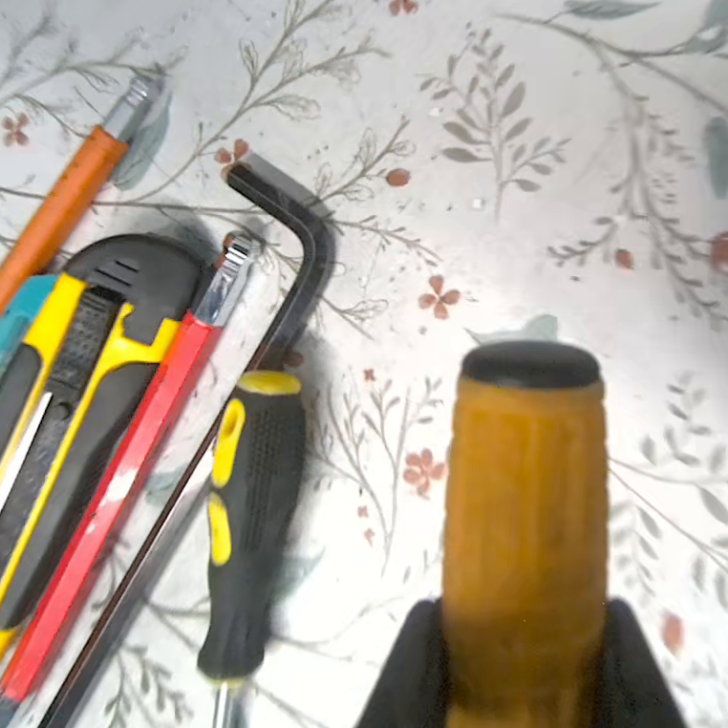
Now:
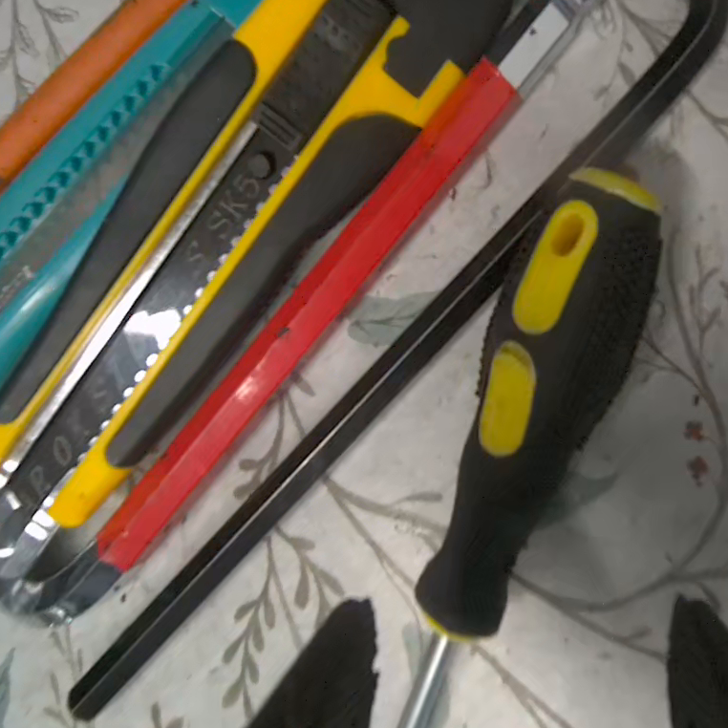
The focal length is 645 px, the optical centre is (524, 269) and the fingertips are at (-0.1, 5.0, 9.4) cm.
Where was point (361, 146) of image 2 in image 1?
[120, 385]
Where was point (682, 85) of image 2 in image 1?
[307, 301]
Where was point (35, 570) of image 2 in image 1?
out of view
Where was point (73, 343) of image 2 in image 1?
out of view
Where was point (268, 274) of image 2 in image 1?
[79, 479]
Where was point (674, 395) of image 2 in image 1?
[347, 491]
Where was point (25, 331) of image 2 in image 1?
out of view
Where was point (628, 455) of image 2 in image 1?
[327, 537]
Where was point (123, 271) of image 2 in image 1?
out of view
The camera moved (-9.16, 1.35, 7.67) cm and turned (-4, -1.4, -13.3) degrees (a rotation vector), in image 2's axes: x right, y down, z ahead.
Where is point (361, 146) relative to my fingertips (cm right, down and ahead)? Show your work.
Same point in image 1: (120, 385)
Lens distortion: small
With the camera's turn undone = (120, 385) rotated by (4, 1.4, 13.3) degrees = (133, 246)
Parallax in x = 133 − 361 = -228 px
Pixels from centre = 133 − 524 = -391 px
Depth = (focal length × move right − pixels from centre × move ahead) ÷ parallax = (645 × (-9.16) − (-391) × 7.67) ÷ (-228) = (-5908.2 − (-2998.97)) ÷ (-228) = -2909.23 ÷ (-228) = 12.8 cm
Right of the camera = (x − centre x) × depth ÷ focal length = (361 − 524) × 12.8 ÷ 645 = -3.2 cm
Down from the camera = (y − centre y) × depth ÷ focal length = (146 − 269) × 12.8 ÷ 645 = -2.4 cm
From the fingertips = (right, down, depth) − fingertips = (-3.2, -2.4, 12.8) − (-0.1, 5.0, 9.4) = (-3.1, -7.4, 3.4) cm
If I closed now, would that point be between the fingertips? no
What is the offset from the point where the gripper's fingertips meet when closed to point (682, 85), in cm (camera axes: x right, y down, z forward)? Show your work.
Same point in image 1: (307, 301)
Lens distortion: small
With the camera's turn undone = (307, 301) rotated by (4, 1.4, 13.3) degrees = (328, 208)
Parallax in x = 328 − 682 = -354 px
Pixels from centre = 328 − 524 = -196 px
Depth = (focal length × move right − pixels from centre × move ahead) ÷ parallax = (645 × (-9.16) − (-196) × 7.67) ÷ (-354) = (-5908.2 − (-1503.32)) ÷ (-354) = -4404.88 ÷ (-354) = 12.4 cm
Right of the camera ≈ 3.1 cm
Down from the camera ≈ -3.3 cm
From the fingertips = (right, down, depth) − fingertips = (3.1, -3.3, 12.4) − (-0.1, 5.0, 9.4) = (3.2, -8.3, 3.0) cm
If I closed now, would that point be between the fingertips? no
